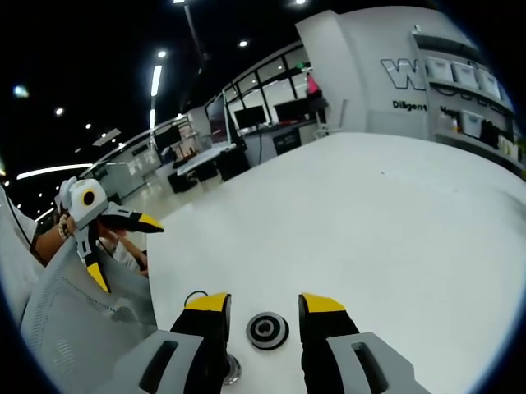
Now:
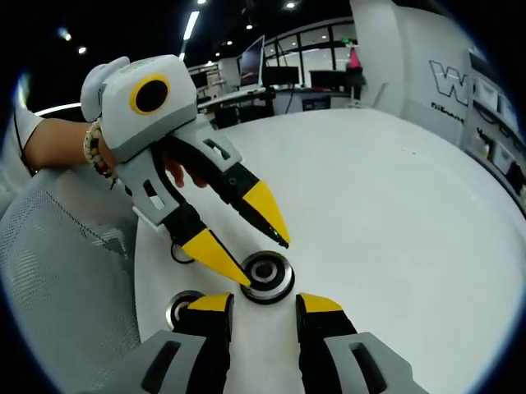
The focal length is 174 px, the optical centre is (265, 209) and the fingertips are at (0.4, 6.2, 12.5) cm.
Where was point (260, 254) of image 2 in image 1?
[259, 316]
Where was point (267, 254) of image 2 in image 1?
[265, 315]
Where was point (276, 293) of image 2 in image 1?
[276, 341]
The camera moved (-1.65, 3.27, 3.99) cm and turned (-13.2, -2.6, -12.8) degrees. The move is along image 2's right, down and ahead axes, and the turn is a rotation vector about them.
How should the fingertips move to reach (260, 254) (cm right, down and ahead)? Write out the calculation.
Same point in image 1: (259, 316)
Lens distortion: too large to triangulate
Estimated depth ~ 13.6 cm
Right of the camera = (x - centre x) * depth / focal length = (260 - 265) * 13.6 / 174 = -0.4 cm
Down from the camera = (y - centre y) * depth / focal length = (254 - 209) * 13.6 / 174 = 3.5 cm
From the fingertips = (right, down, depth) - fingertips = (-0.4, 3.5, 13.6) - (0.4, 6.2, 12.5) = (-0.8, -2.7, 1.1) cm
If I closed now, would that point be between the fingertips? no
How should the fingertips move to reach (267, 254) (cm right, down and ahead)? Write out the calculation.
Same point in image 1: (265, 315)
Lens distortion: too large to triangulate
Estimated depth ~ 13.5 cm
Right of the camera = (x - centre x) * depth / focal length = (267 - 265) * 13.5 / 174 = 0.2 cm
Down from the camera = (y - centre y) * depth / focal length = (254 - 209) * 13.5 / 174 = 3.5 cm
From the fingertips = (right, down, depth) - fingertips = (0.2, 3.5, 13.5) - (0.4, 6.2, 12.5) = (-0.2, -2.7, 1.0) cm
If I closed now, would that point be between the fingertips? no
